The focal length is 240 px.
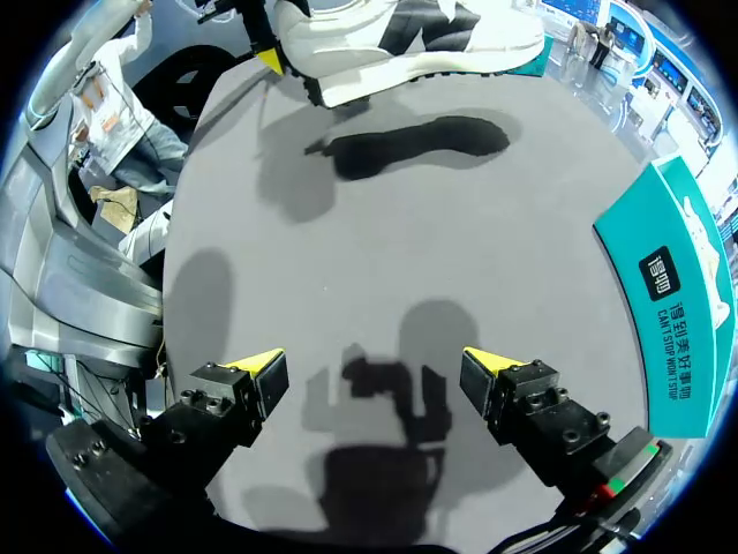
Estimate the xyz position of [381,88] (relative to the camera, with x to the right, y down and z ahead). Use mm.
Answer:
(6, -162, 180)

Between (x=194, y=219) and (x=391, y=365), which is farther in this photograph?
(x=194, y=219)

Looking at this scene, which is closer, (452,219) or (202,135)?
(452,219)

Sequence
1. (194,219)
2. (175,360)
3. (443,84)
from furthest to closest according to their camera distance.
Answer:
(443,84), (194,219), (175,360)

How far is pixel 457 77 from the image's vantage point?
37.7 cm

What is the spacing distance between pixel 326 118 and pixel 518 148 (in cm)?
30.8

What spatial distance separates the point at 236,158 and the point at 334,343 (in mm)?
342

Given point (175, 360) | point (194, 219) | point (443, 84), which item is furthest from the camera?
point (443, 84)

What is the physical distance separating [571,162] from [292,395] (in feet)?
1.651

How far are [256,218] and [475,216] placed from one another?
266 millimetres

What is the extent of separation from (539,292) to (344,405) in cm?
22.6

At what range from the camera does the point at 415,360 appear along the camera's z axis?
0.208m

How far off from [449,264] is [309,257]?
0.478 ft

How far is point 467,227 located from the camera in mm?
250

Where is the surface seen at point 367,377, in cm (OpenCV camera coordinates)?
(-0.7, 10.2, 20.6)

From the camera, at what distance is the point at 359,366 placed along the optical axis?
0.211 meters

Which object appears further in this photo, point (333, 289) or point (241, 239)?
point (241, 239)

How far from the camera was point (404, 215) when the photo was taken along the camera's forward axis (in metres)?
0.263

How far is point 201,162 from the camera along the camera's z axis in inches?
13.99

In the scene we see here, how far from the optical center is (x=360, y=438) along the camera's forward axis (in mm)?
185

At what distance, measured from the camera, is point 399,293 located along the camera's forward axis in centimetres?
23.2

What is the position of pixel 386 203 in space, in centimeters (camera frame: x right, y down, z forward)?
(1.4, -7.1, 27.1)

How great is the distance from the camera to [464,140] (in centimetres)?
30.1
